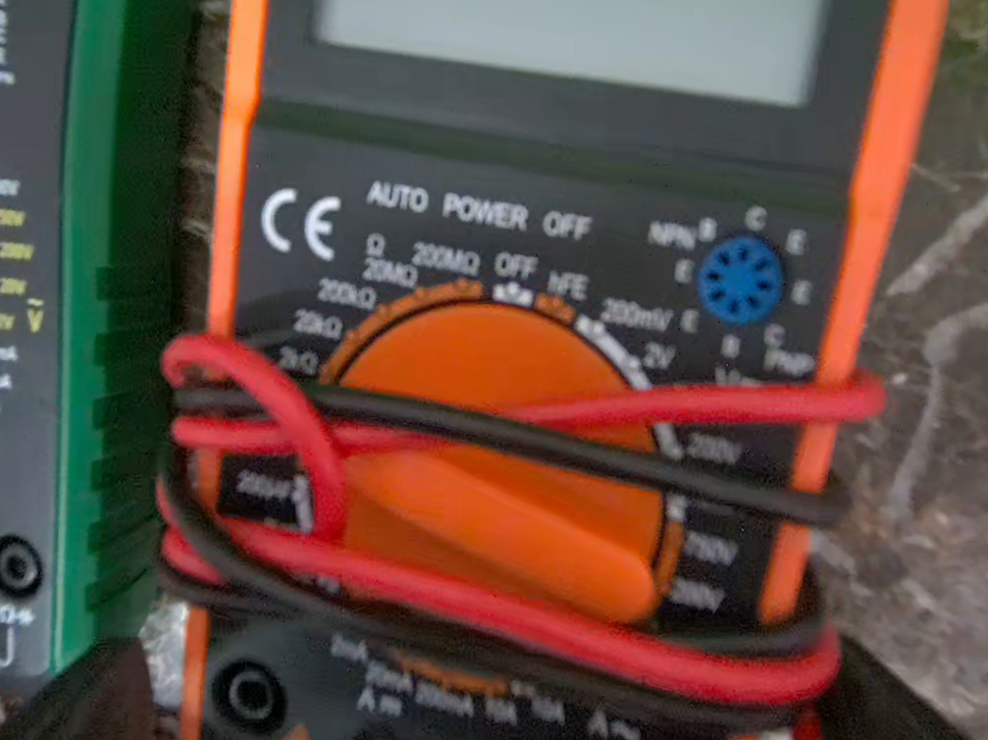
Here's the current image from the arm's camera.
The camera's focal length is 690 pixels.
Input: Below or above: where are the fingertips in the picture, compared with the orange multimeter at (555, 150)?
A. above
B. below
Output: B. below
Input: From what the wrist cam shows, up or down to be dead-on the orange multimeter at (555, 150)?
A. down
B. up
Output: B. up
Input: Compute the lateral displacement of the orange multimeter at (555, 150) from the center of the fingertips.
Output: Right 0.9 cm
